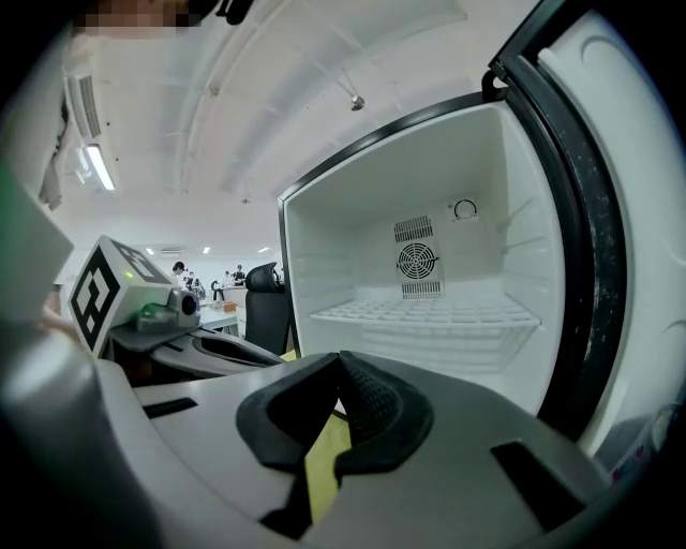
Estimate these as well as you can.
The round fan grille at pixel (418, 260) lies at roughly 343 mm from the camera.
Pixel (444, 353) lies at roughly 307 mm from the camera.
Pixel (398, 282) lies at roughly 379 mm from the camera.
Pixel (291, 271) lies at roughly 300 mm from the camera.
